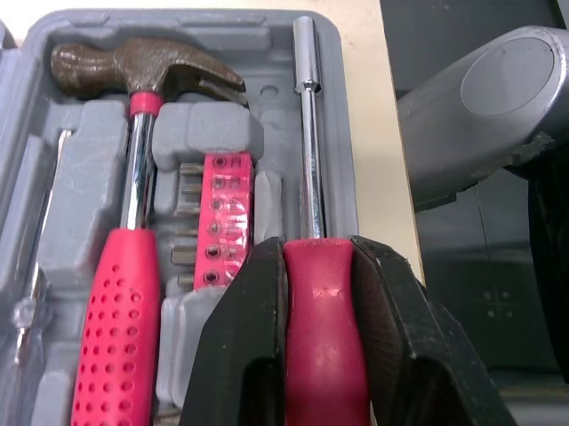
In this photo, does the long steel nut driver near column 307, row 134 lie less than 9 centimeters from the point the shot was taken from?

no

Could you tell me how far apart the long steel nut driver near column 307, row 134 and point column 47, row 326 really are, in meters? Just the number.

0.102

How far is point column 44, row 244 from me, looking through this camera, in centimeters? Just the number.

10.9

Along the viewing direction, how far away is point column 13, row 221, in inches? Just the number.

4.3

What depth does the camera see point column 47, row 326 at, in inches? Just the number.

4.2

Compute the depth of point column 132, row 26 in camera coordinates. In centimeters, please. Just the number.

13.5

